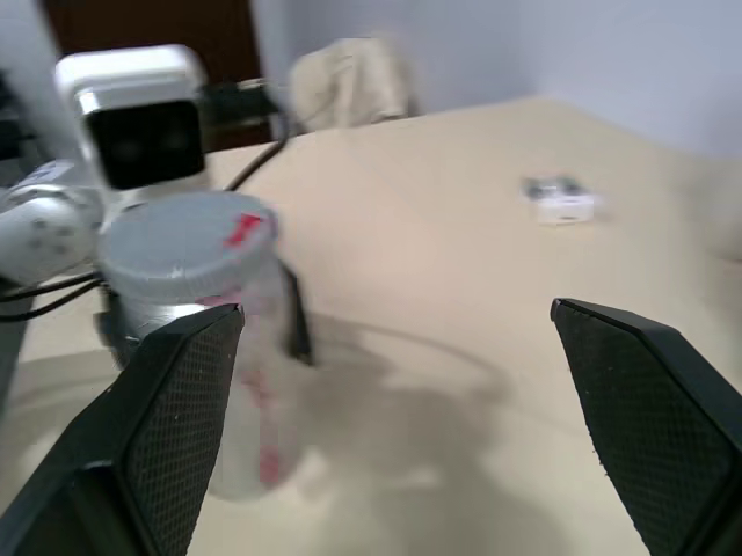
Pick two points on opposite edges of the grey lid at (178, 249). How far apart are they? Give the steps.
True span ~ 5.4 cm
Endpoints: (101, 269), (274, 226)
Apparent span = sqrt((274 - 101)**2 + (269 - 226)**2) = 178 px
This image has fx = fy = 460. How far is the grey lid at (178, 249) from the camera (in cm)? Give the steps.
Distance = focal length * true span / apparent span = 460 * 5.4 / 178 = 14.0 cm
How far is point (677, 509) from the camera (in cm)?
6.3
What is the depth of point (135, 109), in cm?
16.1
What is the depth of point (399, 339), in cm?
35.0
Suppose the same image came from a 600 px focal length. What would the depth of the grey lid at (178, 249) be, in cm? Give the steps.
Distance = focal length * true span / apparent span = 600 * 5.4 / 178 = 18.2 cm
